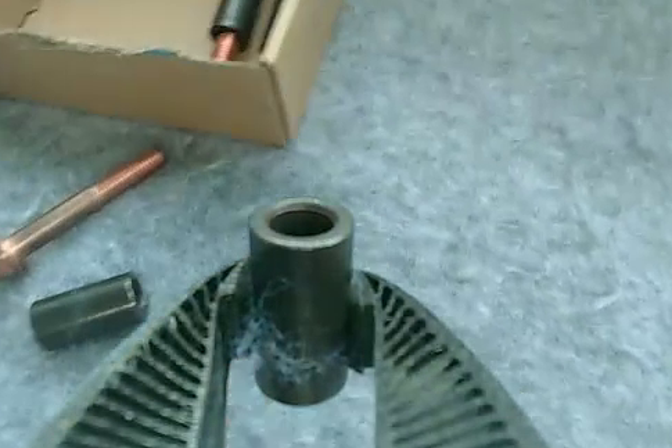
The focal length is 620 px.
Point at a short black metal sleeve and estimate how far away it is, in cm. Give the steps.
Position in the image: (105, 307)
Opposite edges: (81, 287), (96, 338)
Size in the image = √((96 − 81)² + (338 − 287)²) = 53 px
Real size ≈ 1.7 cm
Distance = focal length × real size ÷ size in the image = 620 × 1.7 ÷ 53 = 19.9 cm
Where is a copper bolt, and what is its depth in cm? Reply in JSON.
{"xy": [4, 254], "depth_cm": 21.6}
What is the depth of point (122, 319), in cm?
20.4
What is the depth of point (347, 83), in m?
0.266
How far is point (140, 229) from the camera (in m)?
0.235
